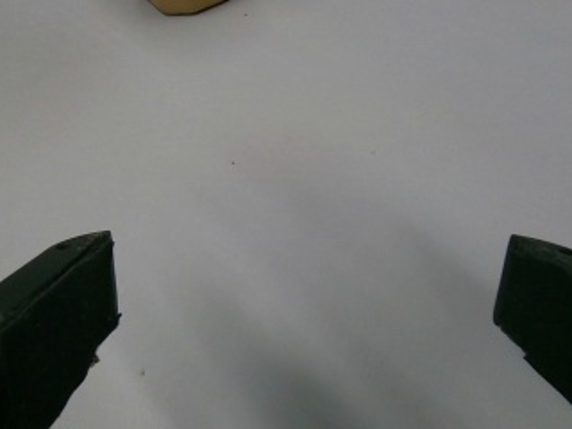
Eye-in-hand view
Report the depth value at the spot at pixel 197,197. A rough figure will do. About 17 cm
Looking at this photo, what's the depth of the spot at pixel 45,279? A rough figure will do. About 6 cm
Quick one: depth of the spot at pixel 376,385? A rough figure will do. About 13 cm
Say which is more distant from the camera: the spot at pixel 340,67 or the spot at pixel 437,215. The spot at pixel 340,67
